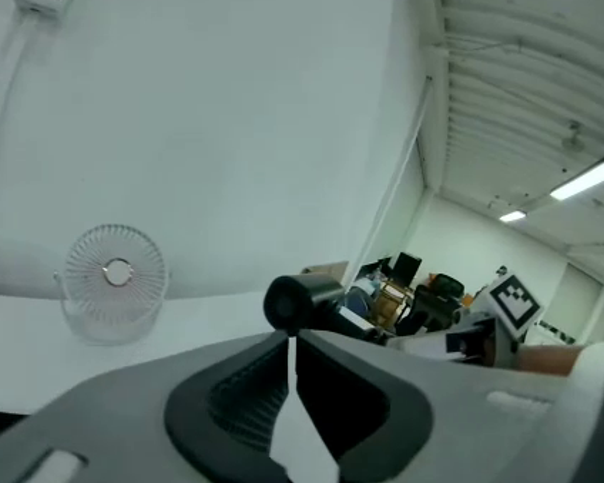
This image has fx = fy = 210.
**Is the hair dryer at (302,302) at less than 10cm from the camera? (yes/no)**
No.

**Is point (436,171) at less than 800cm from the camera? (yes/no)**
Yes.

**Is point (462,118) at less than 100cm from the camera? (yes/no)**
No.

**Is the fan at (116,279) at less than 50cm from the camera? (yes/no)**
Yes.

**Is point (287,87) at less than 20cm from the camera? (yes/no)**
No.

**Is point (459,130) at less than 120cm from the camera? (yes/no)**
No.

